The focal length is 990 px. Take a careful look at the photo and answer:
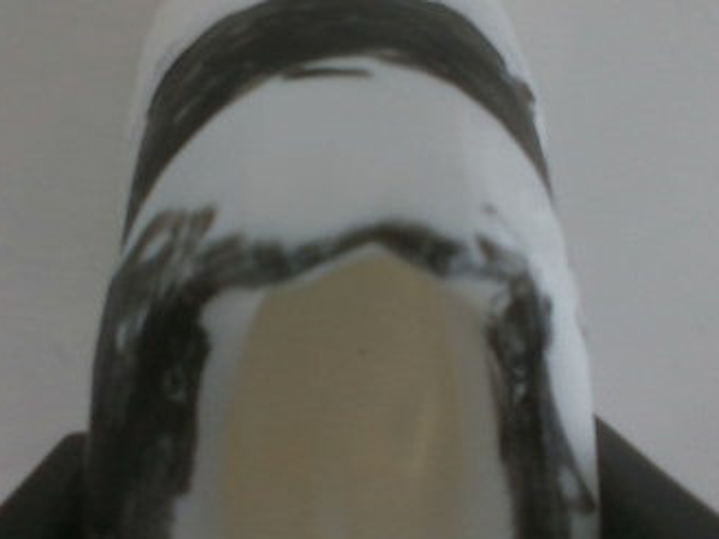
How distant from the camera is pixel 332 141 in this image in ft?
0.308

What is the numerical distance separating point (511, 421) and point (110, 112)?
66 millimetres

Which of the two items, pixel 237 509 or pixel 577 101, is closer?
pixel 237 509

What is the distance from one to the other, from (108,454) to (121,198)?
48mm

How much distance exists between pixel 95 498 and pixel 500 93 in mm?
70

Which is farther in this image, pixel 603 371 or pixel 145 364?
pixel 603 371

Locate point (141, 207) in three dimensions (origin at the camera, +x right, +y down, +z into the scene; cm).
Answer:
(-2.2, -0.6, 9.9)

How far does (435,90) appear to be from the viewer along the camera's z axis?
103mm

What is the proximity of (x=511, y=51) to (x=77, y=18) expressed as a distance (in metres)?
0.055

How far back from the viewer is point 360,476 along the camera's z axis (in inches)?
3.84

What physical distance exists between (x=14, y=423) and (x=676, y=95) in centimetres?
10.2

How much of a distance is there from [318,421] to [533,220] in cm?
7.0

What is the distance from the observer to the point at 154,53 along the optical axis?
4.73 inches

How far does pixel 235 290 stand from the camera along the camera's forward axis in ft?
0.295

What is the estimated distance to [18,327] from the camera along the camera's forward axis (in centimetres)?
13.6

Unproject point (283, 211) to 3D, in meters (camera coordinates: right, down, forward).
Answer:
(-0.007, -0.005, 0.091)

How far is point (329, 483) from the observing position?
0.318ft

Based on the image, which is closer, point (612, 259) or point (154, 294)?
point (154, 294)

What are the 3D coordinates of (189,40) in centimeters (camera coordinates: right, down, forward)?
(-1.9, -2.6, 10.9)

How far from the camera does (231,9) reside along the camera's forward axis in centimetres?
10.8

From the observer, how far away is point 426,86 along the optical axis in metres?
0.102
